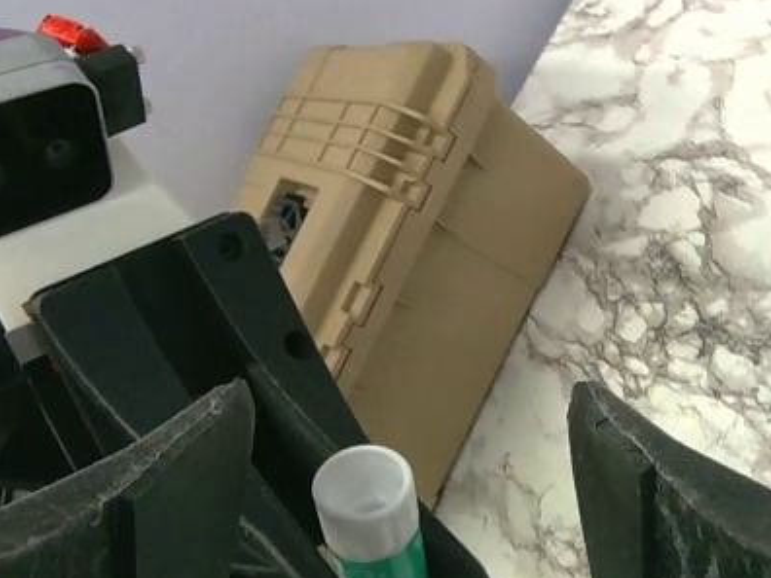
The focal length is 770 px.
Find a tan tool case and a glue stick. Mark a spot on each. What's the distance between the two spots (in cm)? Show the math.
Tan tool case: at (417, 211), depth ~ 53.6 cm
Glue stick: at (365, 483), depth ~ 14.9 cm
Difference across the image ~ 9.8 cm
Depth difference = 53.6 - 14.9 = 38.7 cm
Distance = sqrt(difference across the image**2 + depth difference**2) = sqrt(9.8**2 + 38.7**2) = 39.9 cm
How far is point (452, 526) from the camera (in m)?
0.640
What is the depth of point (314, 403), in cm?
19.1
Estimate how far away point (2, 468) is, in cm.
27.2
